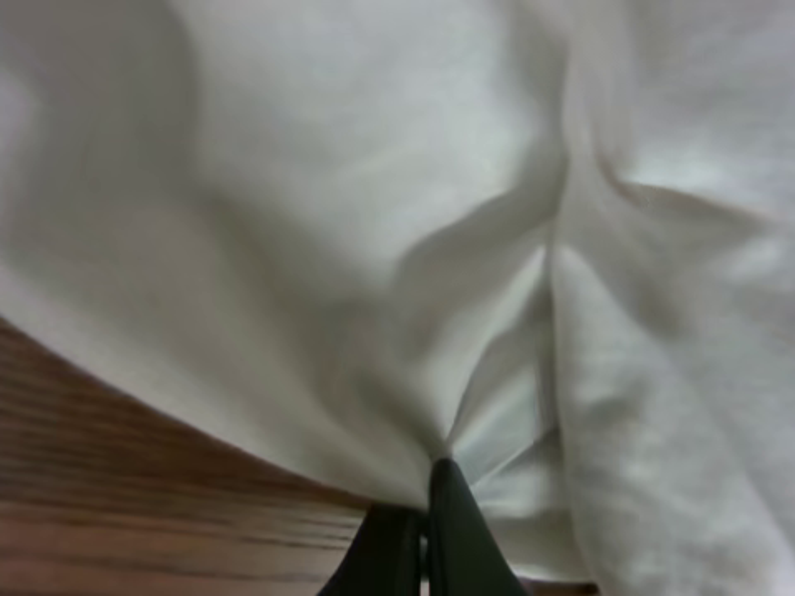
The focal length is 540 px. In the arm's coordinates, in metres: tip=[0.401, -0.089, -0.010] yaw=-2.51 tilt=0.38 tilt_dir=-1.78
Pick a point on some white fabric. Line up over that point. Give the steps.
White fabric: pixel (539, 239)
Where the gripper would land: (414, 469)
Error right in the image ≈ 0.025 m
Error up in the image ≈ 0.043 m
Image right, in the arm's axes = (cos(yaw), sin(yaw)) = (cos(-2.51), sin(-2.51)) = (-0.807, -0.590)
Image up, in the arm's axes = (-sin(yaw), cos(yaw)) = (0.590, -0.807)
Move = error right × image right + error up × image up = 0.025 × (-0.807, -0.590) + 0.043 × (0.590, -0.807) = (0.005, -0.049) m
Goal = tip + move = (0.401, -0.089) + (0.005, -0.049) = (0.406, -0.138) m
Distance to move = √(0.005² + (-0.049)²) = 0.049 m
Lined up before moving (within 0.02 m)? 0.049 ≥ 0.02, so no
